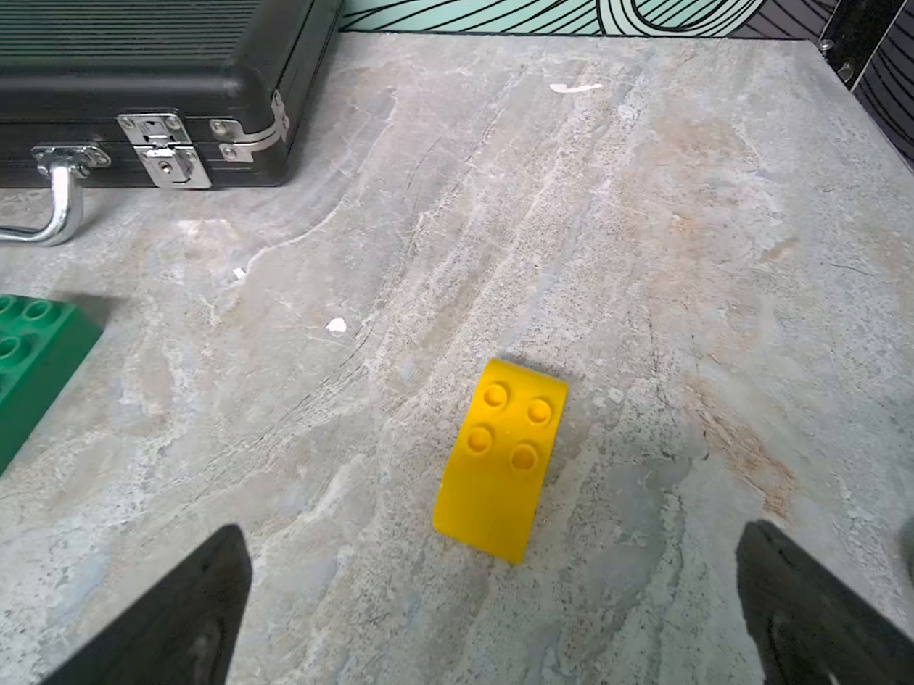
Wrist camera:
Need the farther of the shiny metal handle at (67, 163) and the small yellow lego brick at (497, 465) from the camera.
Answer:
The shiny metal handle is more distant.
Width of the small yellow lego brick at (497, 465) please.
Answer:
Something like 3 centimeters.
